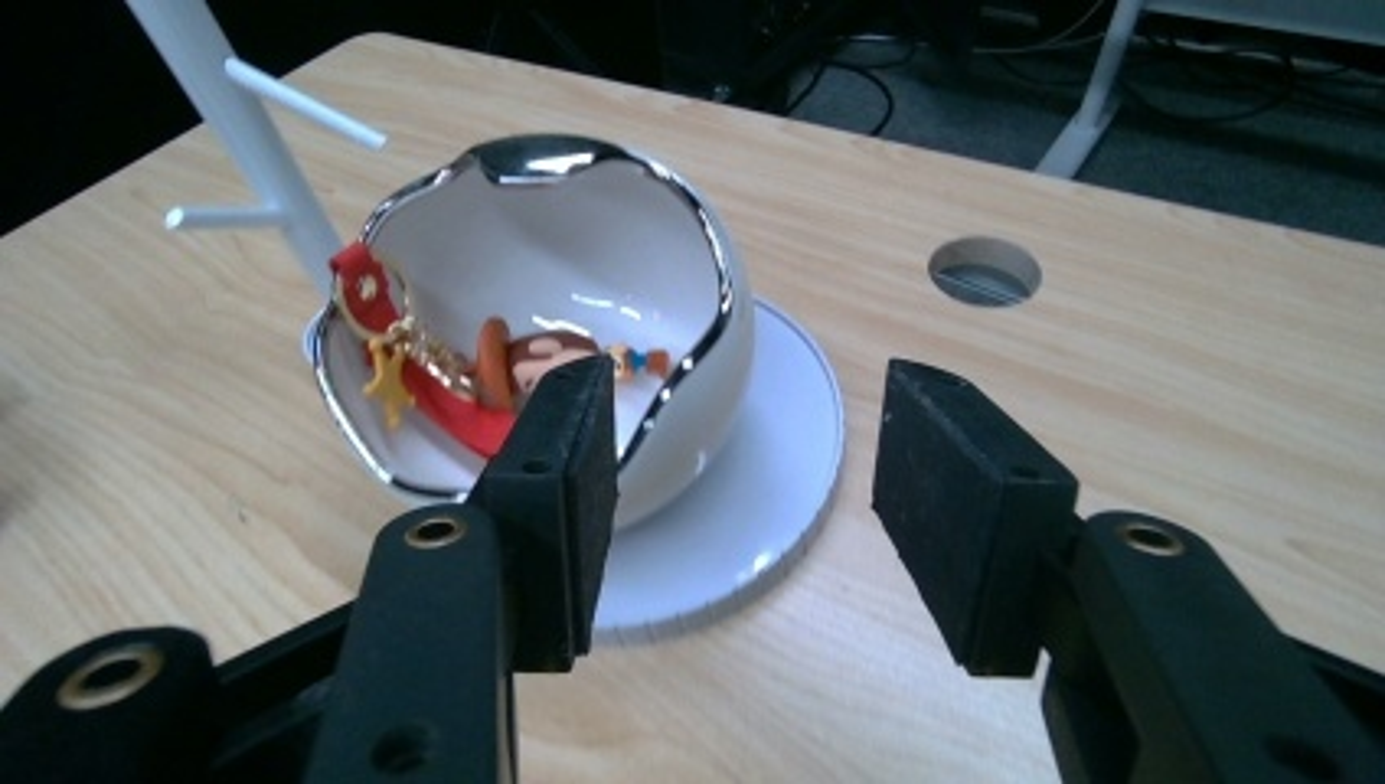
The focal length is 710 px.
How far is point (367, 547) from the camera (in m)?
0.272
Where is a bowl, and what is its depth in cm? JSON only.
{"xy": [540, 256], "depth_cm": 26.8}
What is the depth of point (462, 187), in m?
0.238
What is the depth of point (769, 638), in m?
0.232
